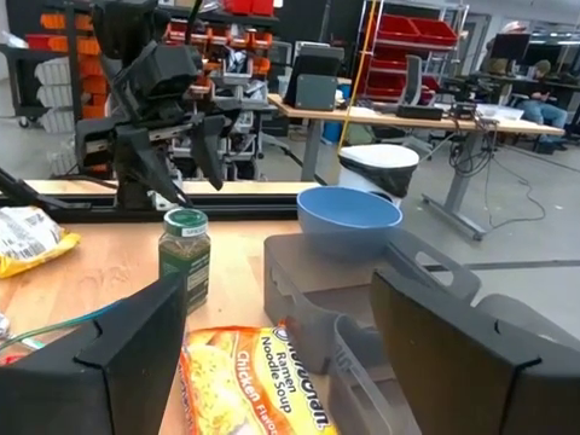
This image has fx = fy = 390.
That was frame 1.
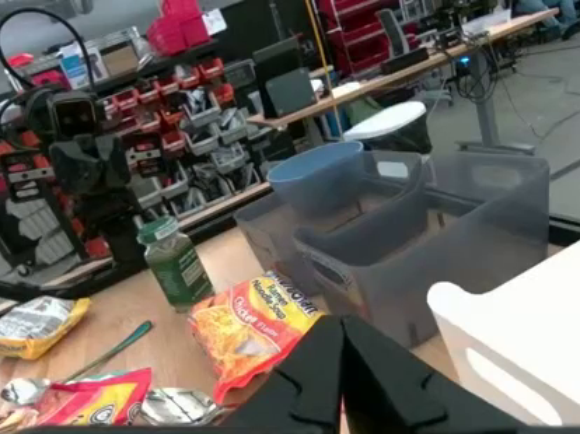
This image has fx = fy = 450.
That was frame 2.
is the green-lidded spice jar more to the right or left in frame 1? Left.
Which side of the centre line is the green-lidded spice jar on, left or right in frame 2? Left.
